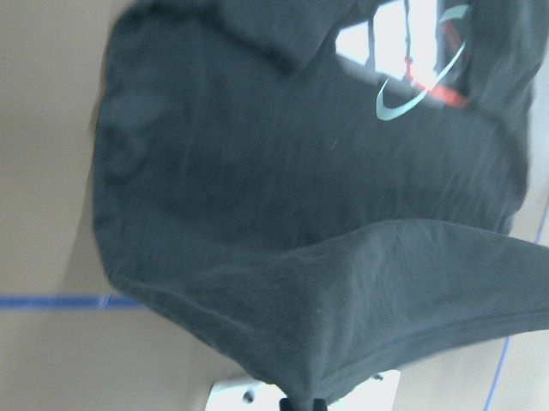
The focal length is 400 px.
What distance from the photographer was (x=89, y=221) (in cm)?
30.8

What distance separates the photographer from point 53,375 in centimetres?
31.6

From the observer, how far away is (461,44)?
462mm

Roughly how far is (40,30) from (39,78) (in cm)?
3.2

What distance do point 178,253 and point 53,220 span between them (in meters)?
0.096

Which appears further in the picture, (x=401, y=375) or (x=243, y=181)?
(x=401, y=375)

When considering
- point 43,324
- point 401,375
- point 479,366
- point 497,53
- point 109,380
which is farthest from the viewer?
point 479,366

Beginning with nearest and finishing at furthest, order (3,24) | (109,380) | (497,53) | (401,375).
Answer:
(3,24) → (109,380) → (497,53) → (401,375)

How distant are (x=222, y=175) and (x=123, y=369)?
188 mm

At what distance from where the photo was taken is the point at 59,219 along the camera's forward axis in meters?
0.299

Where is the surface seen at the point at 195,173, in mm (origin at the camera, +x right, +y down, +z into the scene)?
(-66, -29, 332)

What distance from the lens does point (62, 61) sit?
280mm

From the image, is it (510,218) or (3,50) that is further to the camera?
(510,218)

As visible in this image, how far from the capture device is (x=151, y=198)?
1.055ft

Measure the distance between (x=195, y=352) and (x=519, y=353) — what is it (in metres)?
0.595

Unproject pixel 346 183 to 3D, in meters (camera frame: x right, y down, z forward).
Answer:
(0.074, -0.025, 0.414)

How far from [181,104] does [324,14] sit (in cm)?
15.9

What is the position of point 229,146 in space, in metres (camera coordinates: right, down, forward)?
(-0.039, -0.052, 0.340)

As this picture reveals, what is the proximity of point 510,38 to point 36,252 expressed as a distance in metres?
0.561

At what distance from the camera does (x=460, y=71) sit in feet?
1.545

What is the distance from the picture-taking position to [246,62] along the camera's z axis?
340 millimetres

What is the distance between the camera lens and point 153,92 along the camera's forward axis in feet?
1.017

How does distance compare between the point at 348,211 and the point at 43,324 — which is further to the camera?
the point at 348,211
